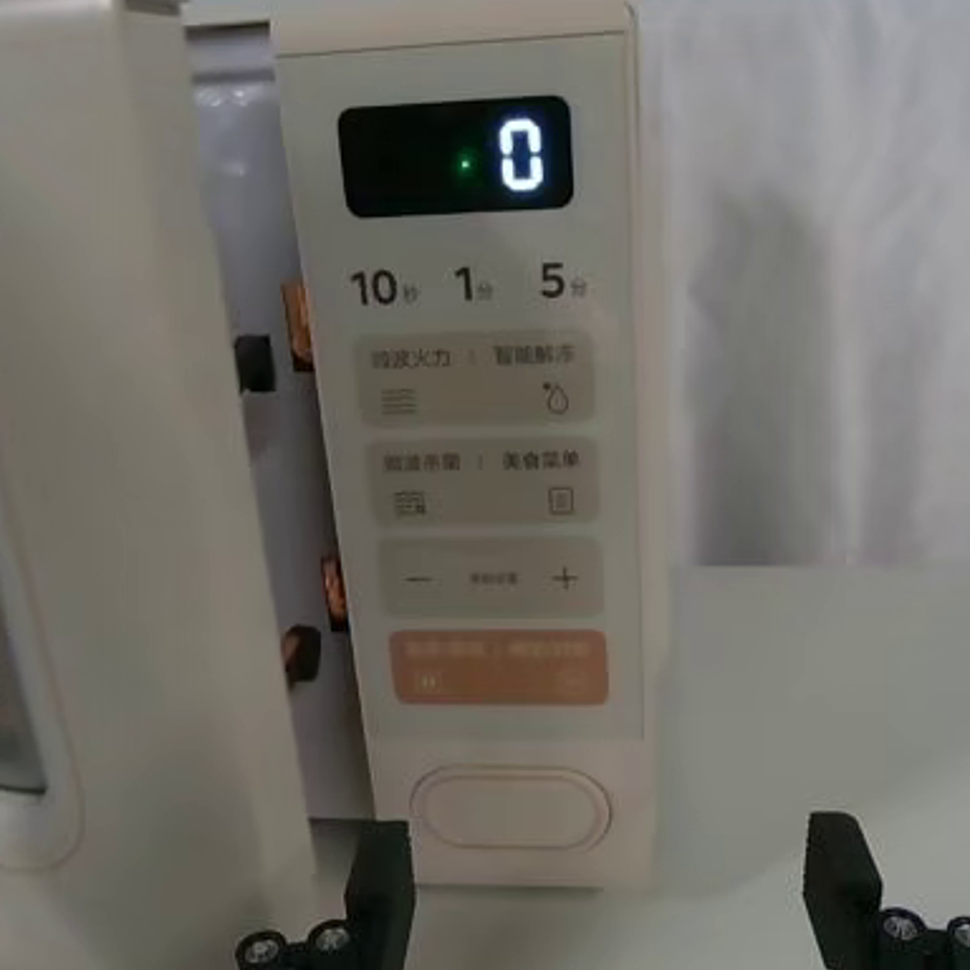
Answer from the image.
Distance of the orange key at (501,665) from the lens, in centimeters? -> That's 26.9 cm.
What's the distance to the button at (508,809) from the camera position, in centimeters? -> It's roughly 28.6 cm from the lens.
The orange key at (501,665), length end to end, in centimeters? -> Around 5.9 cm, longest side.
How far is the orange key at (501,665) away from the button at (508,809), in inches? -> Approximately 1.9 in.
